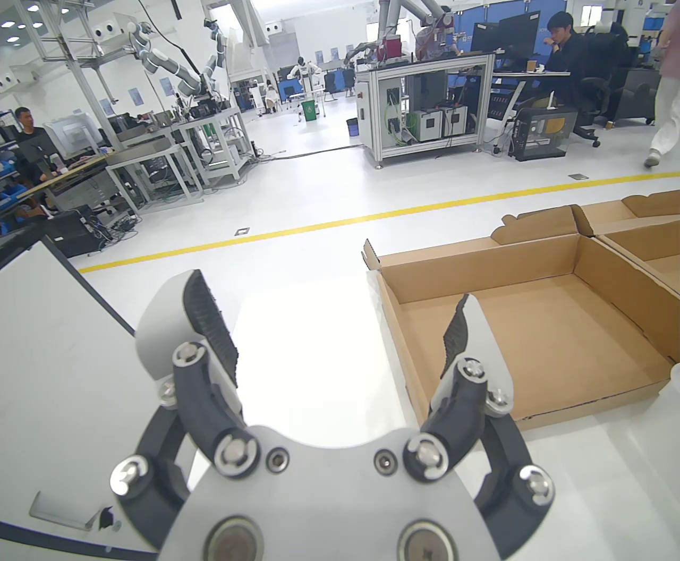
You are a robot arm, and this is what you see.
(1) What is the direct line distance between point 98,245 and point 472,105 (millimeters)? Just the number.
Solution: 4262
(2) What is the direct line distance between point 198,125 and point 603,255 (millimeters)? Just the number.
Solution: 3767
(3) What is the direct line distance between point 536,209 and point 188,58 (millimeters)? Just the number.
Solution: 4200
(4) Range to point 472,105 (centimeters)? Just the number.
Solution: 272.4
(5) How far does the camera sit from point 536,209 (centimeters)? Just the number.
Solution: 176.8
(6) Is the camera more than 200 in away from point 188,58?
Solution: no
